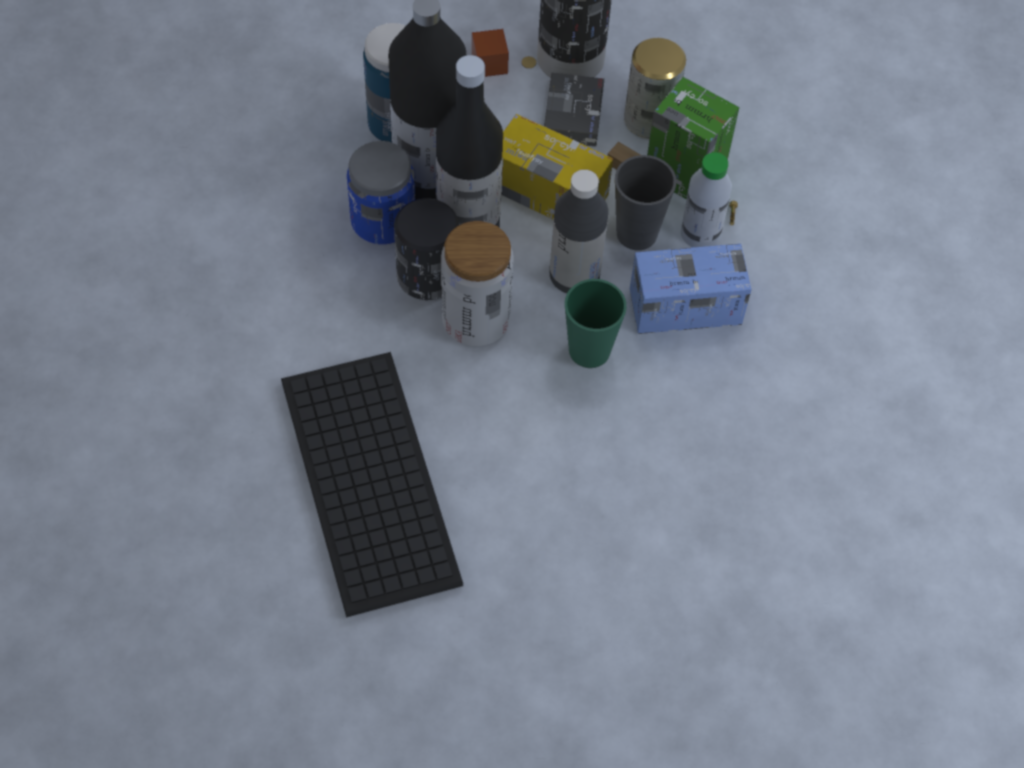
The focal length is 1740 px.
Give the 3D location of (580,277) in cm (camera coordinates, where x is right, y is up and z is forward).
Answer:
(8.0, 12.5, 203.4)

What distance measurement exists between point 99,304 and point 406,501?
1.481ft

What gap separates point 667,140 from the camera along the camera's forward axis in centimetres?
207.4

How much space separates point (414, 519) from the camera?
189.7 cm

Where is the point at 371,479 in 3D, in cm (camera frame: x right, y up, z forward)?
(-15.5, -10.6, 192.0)

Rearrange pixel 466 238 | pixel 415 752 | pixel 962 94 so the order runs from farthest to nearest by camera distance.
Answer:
pixel 962 94 → pixel 466 238 → pixel 415 752

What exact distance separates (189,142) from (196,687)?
0.71 m

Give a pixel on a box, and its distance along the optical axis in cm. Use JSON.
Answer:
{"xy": [689, 288], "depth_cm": 198.3}

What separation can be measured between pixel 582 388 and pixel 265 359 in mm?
368

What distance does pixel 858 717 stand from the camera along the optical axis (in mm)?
1814

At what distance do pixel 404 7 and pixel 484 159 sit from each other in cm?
44.1

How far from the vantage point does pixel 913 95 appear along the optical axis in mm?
2234

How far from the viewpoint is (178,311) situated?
2.04m

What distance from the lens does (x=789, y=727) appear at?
1807 millimetres

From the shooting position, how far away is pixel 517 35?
226.5 centimetres

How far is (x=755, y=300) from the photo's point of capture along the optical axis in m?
2.07

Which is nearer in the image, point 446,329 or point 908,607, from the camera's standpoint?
point 908,607

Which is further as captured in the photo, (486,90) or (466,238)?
(486,90)
